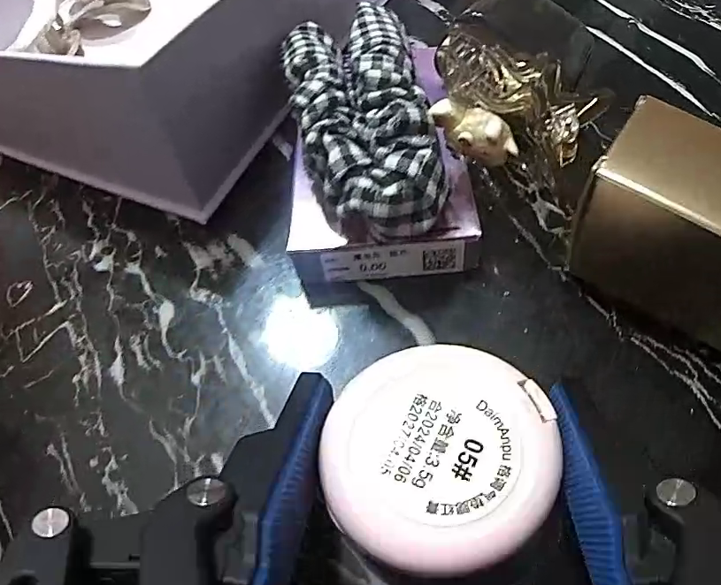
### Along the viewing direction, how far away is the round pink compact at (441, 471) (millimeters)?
Its depth is about 98 mm.

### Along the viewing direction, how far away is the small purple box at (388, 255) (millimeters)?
Its depth is about 140 mm.

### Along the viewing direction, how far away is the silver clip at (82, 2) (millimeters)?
Its depth is about 225 mm.

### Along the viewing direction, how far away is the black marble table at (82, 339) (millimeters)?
Its depth is about 149 mm.

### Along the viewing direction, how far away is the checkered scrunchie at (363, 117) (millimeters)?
Its depth is about 130 mm.

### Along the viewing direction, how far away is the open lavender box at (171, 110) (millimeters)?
Its depth is about 136 mm.

